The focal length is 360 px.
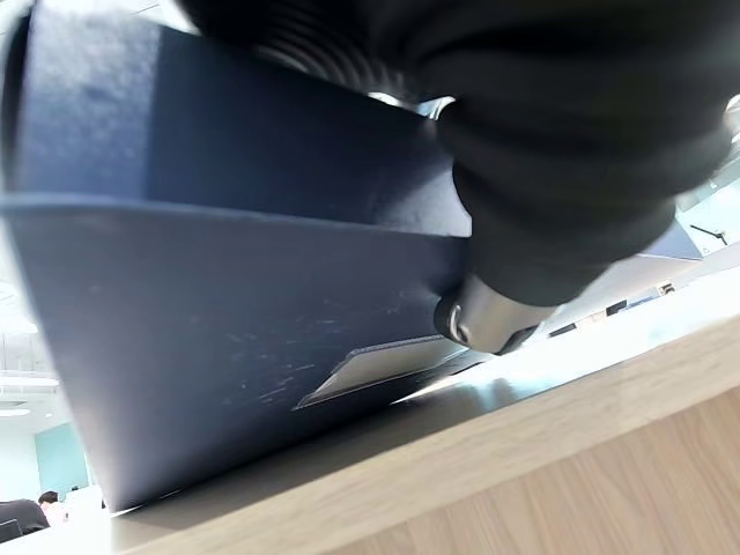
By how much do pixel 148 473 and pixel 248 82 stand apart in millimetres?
131

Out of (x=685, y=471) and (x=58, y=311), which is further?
(x=685, y=471)

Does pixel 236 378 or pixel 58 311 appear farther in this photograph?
pixel 236 378

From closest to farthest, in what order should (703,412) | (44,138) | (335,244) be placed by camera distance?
(44,138), (335,244), (703,412)

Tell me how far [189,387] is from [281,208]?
5.7cm

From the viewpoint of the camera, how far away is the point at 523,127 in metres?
0.057

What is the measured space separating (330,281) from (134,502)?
14.1cm

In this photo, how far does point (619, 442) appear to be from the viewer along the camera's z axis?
93mm

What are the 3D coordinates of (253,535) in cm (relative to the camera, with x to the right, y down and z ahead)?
(-3.2, 6.2, 9.3)

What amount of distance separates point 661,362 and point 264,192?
11.7 cm

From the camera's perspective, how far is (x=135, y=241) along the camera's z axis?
50 mm

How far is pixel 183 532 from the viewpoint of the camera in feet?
0.329

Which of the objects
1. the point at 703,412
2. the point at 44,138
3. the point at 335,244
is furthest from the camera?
the point at 703,412

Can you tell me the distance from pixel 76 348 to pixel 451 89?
0.271 feet

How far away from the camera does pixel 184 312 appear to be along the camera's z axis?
75mm

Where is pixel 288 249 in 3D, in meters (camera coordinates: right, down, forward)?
(-0.018, -0.009, 0.071)

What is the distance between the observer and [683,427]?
9.3 cm

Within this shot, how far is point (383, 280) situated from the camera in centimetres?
8.7

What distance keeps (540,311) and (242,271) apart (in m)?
0.067

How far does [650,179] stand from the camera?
0.055 m

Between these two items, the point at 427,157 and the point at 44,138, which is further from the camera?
the point at 427,157

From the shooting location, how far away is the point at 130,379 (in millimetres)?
81

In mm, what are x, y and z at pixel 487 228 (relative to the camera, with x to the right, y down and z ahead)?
(22, -14, 73)
